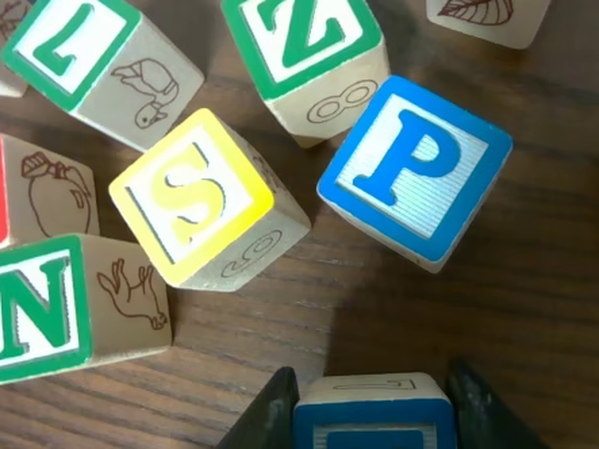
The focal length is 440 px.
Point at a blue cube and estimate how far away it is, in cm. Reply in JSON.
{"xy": [375, 440], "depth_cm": 7.6}
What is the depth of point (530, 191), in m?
0.112
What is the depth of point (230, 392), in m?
0.118
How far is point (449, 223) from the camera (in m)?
0.085
